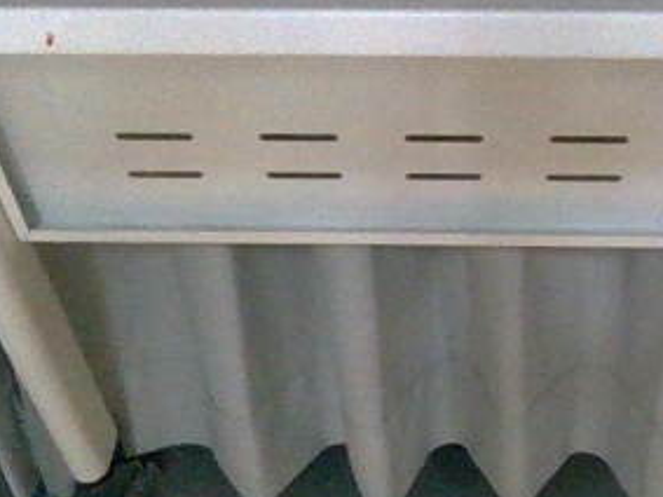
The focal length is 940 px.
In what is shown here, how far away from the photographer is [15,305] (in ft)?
1.992

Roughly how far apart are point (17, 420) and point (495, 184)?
45.9 cm

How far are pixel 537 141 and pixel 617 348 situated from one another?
8.48 inches

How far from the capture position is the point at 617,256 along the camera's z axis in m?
0.630

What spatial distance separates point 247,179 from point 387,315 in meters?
0.165

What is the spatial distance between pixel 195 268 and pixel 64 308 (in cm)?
13.2

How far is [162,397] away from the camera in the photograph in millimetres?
778

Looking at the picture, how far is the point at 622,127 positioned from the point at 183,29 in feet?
0.866

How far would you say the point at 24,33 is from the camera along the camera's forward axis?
44.0cm

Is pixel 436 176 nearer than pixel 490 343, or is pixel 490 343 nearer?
pixel 436 176

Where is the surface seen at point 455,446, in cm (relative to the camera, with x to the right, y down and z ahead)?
(11.1, 17.6, 82.1)

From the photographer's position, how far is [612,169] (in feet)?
1.849

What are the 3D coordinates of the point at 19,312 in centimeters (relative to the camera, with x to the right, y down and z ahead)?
(-19.3, 4.1, 61.0)

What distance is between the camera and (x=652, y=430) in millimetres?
704

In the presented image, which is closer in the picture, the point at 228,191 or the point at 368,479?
the point at 228,191

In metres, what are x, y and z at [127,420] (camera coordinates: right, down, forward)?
(-0.167, 0.143, 0.795)

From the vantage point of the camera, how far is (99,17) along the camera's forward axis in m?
0.424

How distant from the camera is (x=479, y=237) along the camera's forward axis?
0.608m

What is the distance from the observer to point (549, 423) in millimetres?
735

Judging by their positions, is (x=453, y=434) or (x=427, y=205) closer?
(x=427, y=205)

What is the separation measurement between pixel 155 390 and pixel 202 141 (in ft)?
0.905
